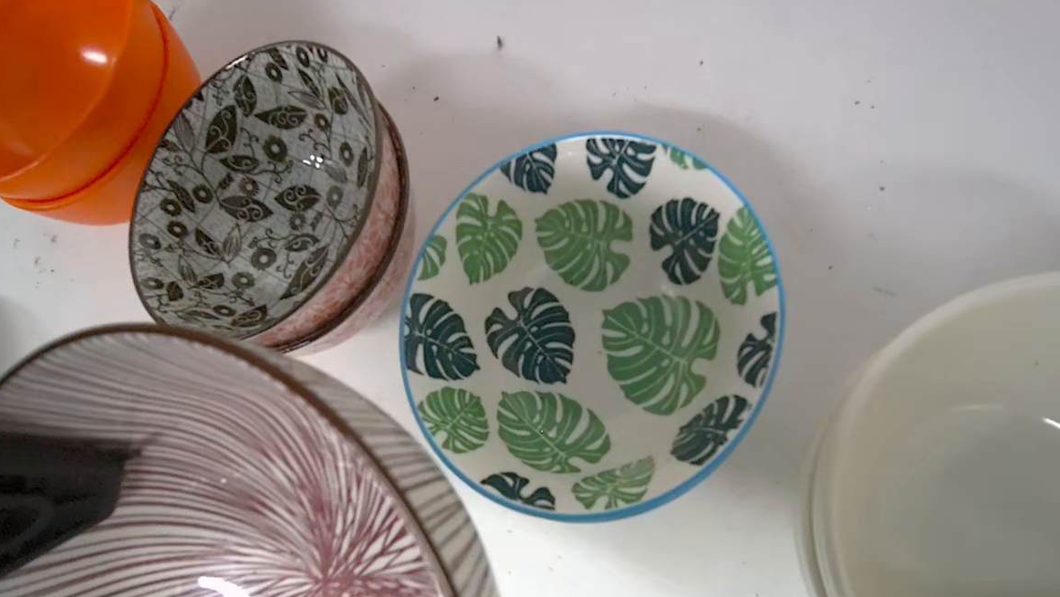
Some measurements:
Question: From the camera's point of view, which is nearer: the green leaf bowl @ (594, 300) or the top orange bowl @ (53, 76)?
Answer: The green leaf bowl

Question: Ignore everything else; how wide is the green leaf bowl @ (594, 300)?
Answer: 0.122 m

